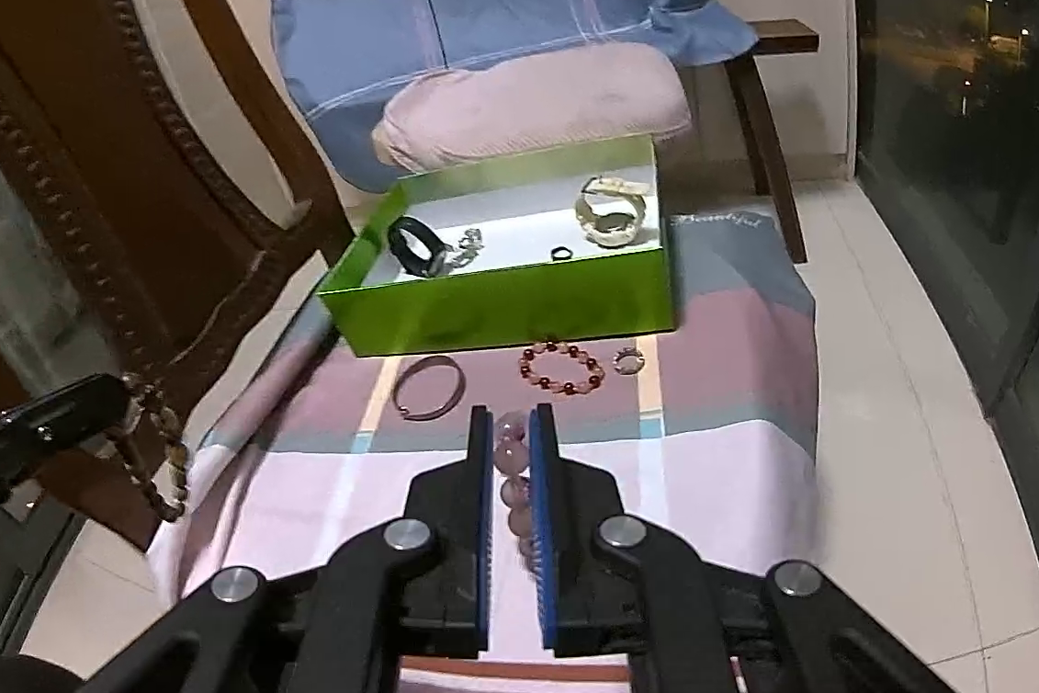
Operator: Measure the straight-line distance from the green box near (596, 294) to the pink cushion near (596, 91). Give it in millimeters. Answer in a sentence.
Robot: In the real scene, the green box near (596, 294) and the pink cushion near (596, 91) are separated by 356 millimeters, point to point.
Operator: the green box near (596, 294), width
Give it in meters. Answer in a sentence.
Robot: The physical width of the green box near (596, 294) comes out to 0.301 meters.
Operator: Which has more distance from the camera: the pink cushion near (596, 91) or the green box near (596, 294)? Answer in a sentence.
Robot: Checking the green box near (596, 294) against the pink cushion near (596, 91), the farther from the camera turns out to be the pink cushion.
